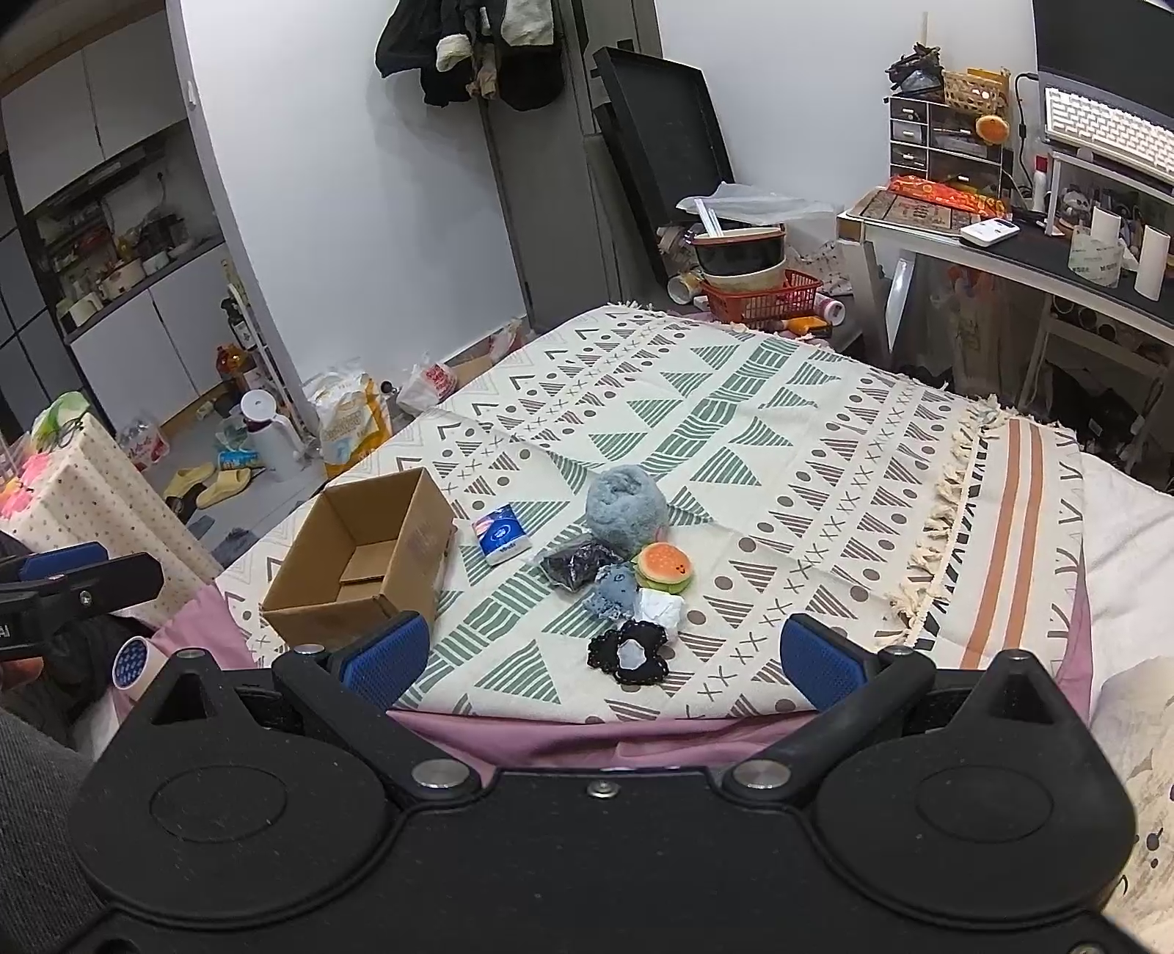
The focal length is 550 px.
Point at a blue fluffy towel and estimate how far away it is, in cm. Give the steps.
Location: (625, 501)
Edges: (597, 475), (650, 542)
Apparent span = √((650 - 597)² + (542 - 475)²) = 85 px
Actual span ≈ 8.7 cm
Depth = focal length × actual span / apparent span = 550 × 8.7 / 85 = 56.3 cm
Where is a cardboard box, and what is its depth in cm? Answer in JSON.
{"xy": [365, 558], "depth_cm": 63.5}
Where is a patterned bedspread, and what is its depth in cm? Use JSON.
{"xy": [862, 498], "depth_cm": 55.8}
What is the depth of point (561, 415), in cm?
78.7
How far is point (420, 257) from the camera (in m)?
1.639
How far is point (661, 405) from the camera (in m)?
0.756
